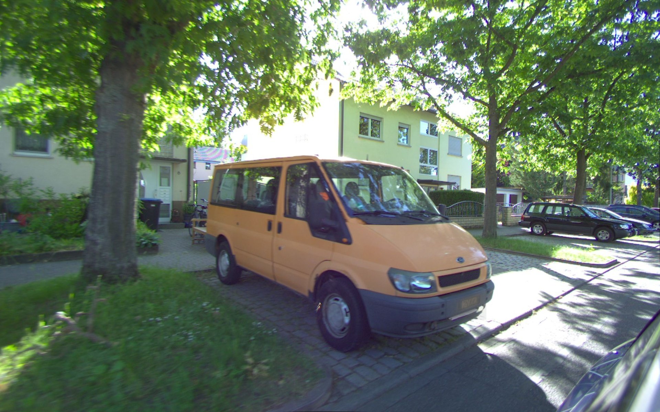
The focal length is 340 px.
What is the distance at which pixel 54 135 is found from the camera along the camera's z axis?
5.47 metres

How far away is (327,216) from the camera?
346 centimetres

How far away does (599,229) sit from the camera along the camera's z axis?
14.7 metres

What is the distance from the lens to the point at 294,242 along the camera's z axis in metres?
4.09

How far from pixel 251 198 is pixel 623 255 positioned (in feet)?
38.3

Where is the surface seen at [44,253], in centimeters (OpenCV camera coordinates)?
(-525, 92, 637)

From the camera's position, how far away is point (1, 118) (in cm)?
502

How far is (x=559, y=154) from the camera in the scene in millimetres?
17350

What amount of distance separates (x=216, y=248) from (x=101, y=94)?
2.91 meters

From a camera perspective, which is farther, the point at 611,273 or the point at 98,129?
the point at 611,273

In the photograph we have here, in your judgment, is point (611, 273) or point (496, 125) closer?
point (611, 273)

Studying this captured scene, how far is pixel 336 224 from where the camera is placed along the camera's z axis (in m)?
3.46

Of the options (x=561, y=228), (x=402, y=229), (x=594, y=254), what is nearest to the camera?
(x=402, y=229)

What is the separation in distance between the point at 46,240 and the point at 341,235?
20.6 feet

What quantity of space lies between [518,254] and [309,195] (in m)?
8.42

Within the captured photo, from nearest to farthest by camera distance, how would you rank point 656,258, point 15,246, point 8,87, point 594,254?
1. point 8,87
2. point 15,246
3. point 594,254
4. point 656,258

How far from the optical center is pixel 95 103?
4.30 meters

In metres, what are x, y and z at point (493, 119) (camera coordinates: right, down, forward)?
(5.74, -2.73, 11.70)

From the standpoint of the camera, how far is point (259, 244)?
474 centimetres

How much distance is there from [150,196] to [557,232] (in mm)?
18668

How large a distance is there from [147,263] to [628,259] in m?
12.5

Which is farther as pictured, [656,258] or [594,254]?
[656,258]

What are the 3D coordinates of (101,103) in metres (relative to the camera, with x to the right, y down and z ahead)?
(-2.77, -1.17, 4.22)
